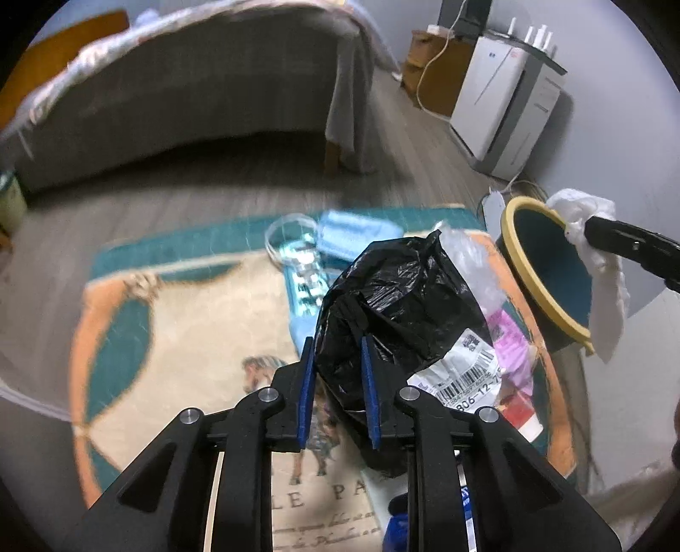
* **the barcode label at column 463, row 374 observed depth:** 12.9 cm
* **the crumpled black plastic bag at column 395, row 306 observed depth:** 13.9 cm
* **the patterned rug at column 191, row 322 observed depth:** 20.5 cm
